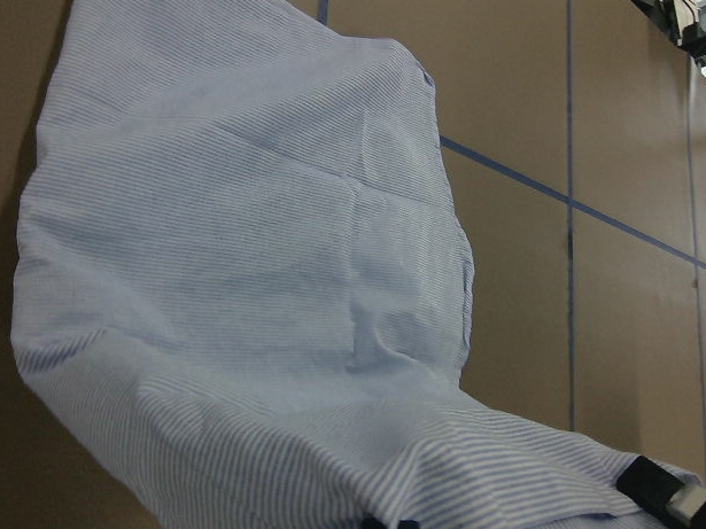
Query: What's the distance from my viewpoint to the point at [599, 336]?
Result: 693 millimetres.
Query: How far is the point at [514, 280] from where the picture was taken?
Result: 591 millimetres.
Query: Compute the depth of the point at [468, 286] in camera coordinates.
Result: 537 millimetres.
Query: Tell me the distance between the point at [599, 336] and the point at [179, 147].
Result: 581 millimetres.
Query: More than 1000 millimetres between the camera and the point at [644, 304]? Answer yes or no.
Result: No.
